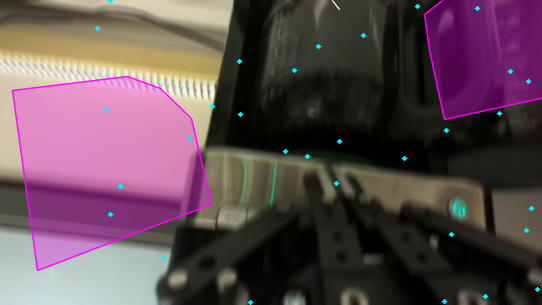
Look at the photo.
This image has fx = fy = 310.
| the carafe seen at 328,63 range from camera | 238 millimetres |
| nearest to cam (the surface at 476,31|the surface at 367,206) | the surface at 367,206 |
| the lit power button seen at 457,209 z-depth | 183 millimetres |
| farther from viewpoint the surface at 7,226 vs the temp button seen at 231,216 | the surface at 7,226 |
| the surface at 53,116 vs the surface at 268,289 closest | the surface at 268,289 |
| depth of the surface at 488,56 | 196 millimetres |
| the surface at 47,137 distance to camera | 532 millimetres |
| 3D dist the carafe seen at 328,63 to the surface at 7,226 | 540 millimetres |
